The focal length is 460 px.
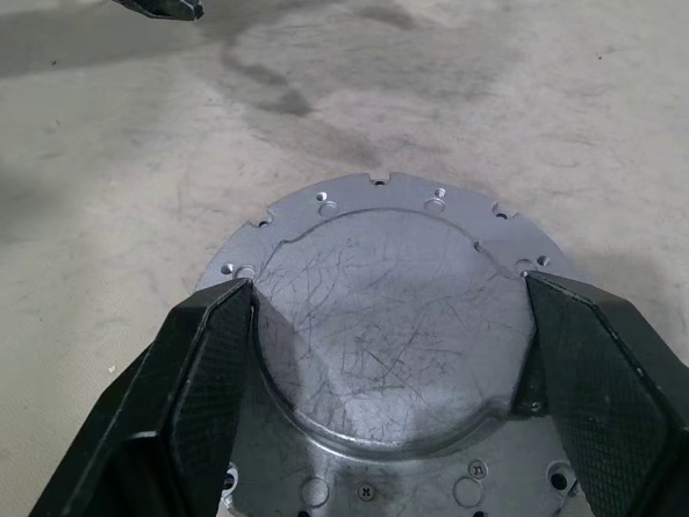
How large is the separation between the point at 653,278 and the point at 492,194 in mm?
59

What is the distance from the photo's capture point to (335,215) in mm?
114

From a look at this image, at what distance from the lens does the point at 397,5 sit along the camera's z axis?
25.4 centimetres

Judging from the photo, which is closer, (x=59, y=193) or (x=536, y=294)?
(x=536, y=294)

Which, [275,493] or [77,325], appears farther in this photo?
[77,325]

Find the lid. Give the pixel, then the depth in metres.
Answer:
[377,325], 0.097 metres

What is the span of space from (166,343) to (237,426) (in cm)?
2.6

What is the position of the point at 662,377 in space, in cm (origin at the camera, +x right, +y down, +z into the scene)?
(4.3, 1.6, 6.1)

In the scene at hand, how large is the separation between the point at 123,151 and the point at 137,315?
8.4 cm

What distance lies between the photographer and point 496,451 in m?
0.085

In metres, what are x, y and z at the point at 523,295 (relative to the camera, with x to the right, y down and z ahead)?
(0.040, 0.008, 0.101)

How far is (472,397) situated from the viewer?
88 mm

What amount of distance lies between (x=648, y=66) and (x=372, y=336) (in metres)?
0.208

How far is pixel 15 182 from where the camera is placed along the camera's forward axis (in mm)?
186

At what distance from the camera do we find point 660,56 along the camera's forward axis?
0.215 meters

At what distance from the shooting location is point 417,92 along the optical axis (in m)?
0.208

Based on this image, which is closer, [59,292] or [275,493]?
[275,493]

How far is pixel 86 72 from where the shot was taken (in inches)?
9.03
